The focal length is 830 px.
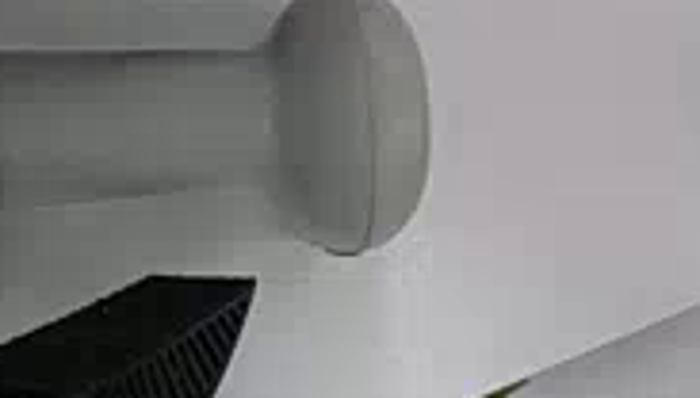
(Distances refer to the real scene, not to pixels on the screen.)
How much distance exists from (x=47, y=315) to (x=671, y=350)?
13.24 inches

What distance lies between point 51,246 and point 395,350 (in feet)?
0.363

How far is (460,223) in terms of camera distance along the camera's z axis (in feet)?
0.974

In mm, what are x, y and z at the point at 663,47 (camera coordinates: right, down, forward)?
(149, -72, 374)

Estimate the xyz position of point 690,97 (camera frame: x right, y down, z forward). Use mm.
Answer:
(167, -49, 386)

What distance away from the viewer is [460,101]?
0.298m

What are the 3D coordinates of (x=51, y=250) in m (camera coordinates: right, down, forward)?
(-0.069, 0.012, 0.219)

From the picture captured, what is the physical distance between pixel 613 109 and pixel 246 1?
0.177 metres

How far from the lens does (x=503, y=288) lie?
0.307 m

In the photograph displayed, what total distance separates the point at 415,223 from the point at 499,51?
78 millimetres

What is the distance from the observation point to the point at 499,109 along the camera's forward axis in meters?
0.310

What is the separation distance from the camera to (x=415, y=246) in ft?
0.931

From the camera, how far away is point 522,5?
0.319 metres

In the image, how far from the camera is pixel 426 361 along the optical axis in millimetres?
285

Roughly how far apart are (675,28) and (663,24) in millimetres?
10

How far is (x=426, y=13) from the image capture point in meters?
0.290

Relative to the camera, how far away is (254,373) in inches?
9.81
